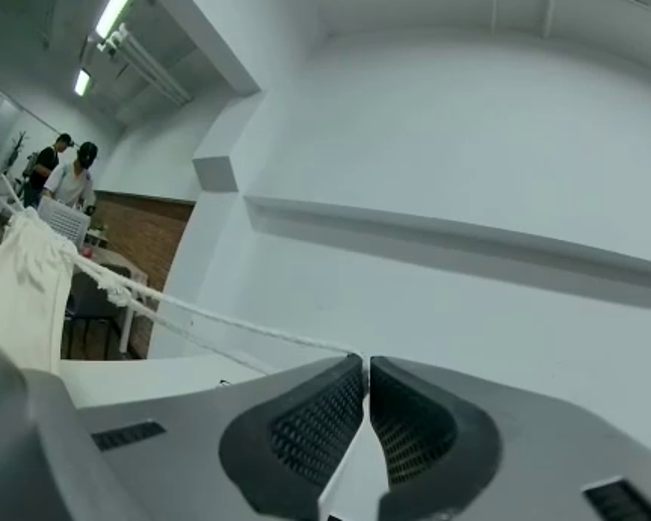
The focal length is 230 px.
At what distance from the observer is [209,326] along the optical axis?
4.092 ft

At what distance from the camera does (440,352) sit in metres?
0.802

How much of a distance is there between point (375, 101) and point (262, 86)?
75.7 cm

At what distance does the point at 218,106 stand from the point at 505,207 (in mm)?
2566

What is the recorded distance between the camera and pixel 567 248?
0.578 m

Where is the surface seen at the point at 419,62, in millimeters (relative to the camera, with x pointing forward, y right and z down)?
(1019, 532, -1222)

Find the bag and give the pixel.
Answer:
[23, 286]

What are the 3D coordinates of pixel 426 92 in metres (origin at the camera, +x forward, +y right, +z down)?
(0.941, 0.511, -0.896)

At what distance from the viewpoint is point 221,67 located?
1122 mm

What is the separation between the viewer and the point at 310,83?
135.8 cm

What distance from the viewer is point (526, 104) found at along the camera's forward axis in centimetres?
68.8

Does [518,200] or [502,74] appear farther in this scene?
[502,74]

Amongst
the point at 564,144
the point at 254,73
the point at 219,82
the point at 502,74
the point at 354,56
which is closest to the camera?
the point at 564,144

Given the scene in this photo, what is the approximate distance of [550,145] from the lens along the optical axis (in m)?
0.614

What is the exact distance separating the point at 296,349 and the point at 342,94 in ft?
4.809

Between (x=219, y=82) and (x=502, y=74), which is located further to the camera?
(x=219, y=82)

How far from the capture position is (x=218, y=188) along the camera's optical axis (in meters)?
1.341

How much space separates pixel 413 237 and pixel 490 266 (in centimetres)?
35.6
